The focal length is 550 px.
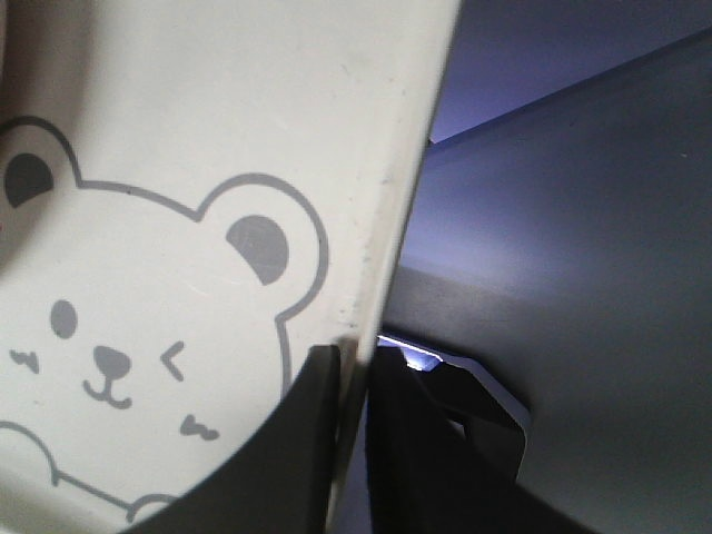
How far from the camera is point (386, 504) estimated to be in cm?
7.7

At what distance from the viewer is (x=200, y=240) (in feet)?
0.430

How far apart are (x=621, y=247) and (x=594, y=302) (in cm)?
9.8

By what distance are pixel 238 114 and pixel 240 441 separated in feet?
0.254

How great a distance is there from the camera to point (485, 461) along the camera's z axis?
75mm

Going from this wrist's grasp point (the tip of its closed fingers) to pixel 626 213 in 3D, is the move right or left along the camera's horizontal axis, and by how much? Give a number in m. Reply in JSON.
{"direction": "right", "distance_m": 0.431}

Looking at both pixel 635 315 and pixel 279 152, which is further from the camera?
pixel 635 315

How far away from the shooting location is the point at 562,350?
930mm

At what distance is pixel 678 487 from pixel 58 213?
1.153m

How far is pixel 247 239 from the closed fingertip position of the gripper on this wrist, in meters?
0.041

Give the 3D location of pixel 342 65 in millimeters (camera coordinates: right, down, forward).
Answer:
(-3, -39, 118)

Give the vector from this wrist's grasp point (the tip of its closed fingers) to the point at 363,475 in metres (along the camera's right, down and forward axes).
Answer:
(0.002, 0.037, 0.043)

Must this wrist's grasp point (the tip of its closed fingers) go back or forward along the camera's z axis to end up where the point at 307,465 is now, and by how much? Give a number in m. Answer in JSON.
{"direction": "back", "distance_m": 0.048}

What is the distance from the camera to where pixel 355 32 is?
0.118m

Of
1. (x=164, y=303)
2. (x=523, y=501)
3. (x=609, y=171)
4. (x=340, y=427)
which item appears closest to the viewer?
(x=523, y=501)

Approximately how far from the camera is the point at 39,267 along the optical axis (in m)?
0.147

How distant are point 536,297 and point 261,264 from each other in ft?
2.743

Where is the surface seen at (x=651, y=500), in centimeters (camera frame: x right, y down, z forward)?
(51.9, 44.3, 97.2)

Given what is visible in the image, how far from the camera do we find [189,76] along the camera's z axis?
0.420 feet

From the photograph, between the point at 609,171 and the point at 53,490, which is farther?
the point at 609,171

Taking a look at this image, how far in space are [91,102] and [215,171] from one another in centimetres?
3.9

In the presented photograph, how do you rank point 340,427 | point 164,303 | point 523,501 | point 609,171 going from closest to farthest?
point 523,501 → point 340,427 → point 164,303 → point 609,171

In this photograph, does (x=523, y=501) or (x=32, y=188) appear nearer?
(x=523, y=501)

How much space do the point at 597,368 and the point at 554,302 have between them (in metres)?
0.160

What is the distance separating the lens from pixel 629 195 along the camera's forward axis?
876 millimetres

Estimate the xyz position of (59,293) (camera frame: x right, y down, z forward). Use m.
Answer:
(-0.078, 0.012, 0.146)

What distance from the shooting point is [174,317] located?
13.5 cm
